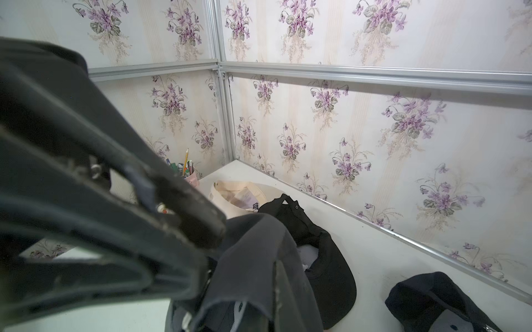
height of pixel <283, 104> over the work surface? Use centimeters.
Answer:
27.2 centimetres
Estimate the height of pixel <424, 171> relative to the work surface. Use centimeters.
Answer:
18.2 centimetres
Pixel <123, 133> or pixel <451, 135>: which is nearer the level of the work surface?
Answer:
pixel <451, 135>
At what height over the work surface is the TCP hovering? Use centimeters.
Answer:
33.2 centimetres
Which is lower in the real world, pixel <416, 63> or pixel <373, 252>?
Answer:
pixel <373, 252>
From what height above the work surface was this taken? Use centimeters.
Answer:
42.3 centimetres
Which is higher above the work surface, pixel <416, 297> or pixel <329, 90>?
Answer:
pixel <329, 90>
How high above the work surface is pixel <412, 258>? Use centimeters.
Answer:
0.0 centimetres
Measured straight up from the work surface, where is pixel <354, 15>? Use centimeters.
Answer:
49.2 centimetres
